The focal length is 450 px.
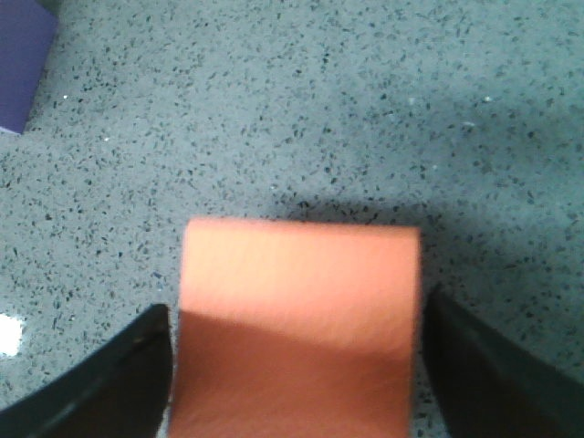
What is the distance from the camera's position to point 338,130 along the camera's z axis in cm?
17.9

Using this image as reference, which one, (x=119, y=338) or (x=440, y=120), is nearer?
(x=119, y=338)

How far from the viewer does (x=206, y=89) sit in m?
0.194

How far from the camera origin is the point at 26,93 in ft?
0.673

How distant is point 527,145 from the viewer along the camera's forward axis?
0.535ft

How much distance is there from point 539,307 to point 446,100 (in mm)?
81

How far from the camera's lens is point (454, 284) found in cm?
16.0

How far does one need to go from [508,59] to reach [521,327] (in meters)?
0.097

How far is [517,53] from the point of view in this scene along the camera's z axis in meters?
0.170

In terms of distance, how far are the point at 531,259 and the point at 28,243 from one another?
0.202 meters

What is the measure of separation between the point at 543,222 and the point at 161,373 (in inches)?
5.25

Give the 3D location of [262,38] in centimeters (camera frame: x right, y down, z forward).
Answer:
(-1.1, -7.3, 19.3)

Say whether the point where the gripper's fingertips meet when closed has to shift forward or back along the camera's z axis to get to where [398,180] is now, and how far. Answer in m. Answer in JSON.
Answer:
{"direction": "forward", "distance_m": 0.054}

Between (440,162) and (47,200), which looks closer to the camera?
(440,162)

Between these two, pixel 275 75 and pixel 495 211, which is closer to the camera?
pixel 495 211

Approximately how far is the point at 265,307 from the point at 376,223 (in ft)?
0.241

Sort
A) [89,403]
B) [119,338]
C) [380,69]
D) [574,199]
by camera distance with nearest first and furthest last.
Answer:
[89,403], [119,338], [574,199], [380,69]

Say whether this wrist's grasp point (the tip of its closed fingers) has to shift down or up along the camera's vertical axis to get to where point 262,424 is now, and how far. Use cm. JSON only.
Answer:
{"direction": "down", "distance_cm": 1.8}

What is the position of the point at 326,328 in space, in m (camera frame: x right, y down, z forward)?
(0.009, 0.028, 0.106)

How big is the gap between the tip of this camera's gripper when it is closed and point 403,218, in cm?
7.0

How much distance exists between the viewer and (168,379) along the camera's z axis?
0.360 ft

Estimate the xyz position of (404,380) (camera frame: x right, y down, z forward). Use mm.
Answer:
(25, 38, 100)

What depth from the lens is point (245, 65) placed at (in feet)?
0.632

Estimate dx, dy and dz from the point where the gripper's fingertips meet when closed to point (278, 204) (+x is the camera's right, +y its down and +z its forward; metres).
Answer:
(-0.007, -0.033, 0.062)

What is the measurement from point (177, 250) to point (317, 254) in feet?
0.301

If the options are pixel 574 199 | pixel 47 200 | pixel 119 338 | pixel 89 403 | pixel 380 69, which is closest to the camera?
pixel 89 403

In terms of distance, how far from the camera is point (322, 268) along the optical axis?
108 mm
